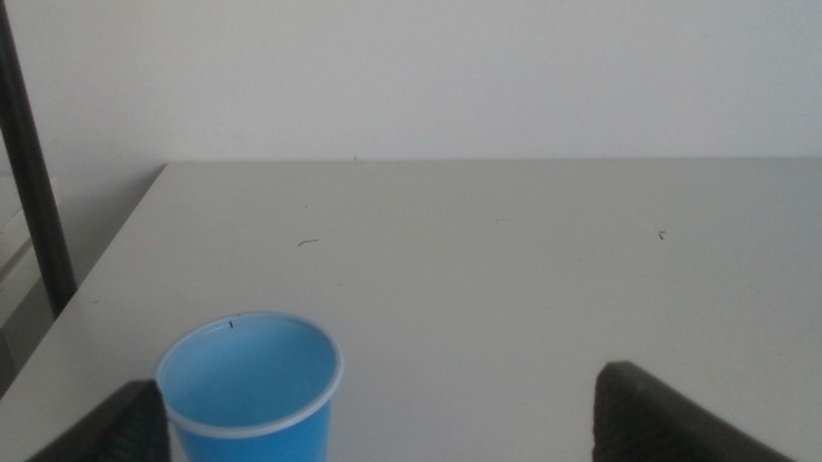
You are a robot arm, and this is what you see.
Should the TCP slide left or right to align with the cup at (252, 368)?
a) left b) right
a
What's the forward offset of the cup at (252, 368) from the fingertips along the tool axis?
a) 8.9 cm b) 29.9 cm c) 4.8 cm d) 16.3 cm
d
